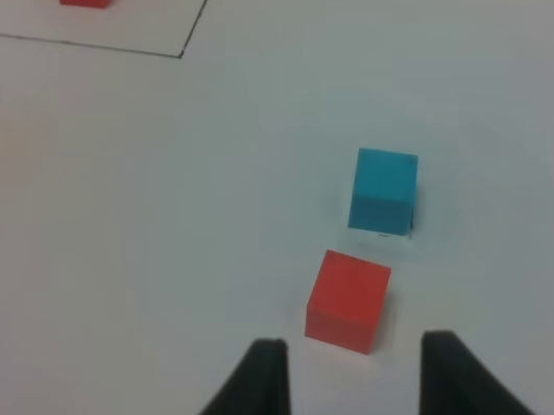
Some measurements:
Input: Which way, and how far, should the hand shift sideways to be centered on the plain cyan-blue cube at x=384, y=185? Give it in inches.
Output: 1.7 inches to the right or so.
Input: If the gripper were to line up with the red cube at x=344, y=306, would it shift left or right?
Output: Right, judging by the image.
Input: Tool tip moves 3 inches along its heading. Still short of the red cube at x=344, y=306 afterwards?
Output: yes
